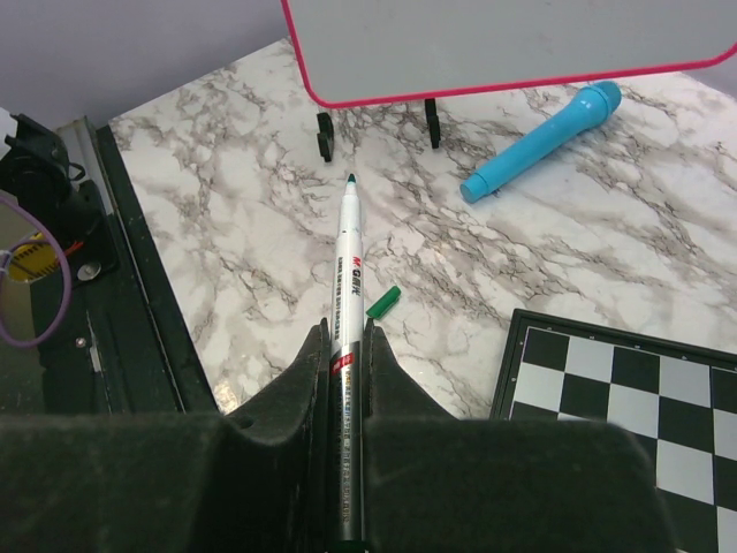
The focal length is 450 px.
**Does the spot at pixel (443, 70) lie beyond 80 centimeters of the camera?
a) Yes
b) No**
b

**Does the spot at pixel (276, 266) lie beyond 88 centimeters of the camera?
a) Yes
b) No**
b

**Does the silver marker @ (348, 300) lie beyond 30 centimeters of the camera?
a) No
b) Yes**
a

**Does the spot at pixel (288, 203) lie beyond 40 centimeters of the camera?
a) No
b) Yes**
b

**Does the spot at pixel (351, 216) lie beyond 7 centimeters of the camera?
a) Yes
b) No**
a

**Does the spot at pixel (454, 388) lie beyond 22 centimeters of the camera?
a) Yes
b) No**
a

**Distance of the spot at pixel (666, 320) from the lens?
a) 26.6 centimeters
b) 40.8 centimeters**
b

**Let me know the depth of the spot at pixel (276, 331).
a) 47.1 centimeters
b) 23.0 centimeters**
a

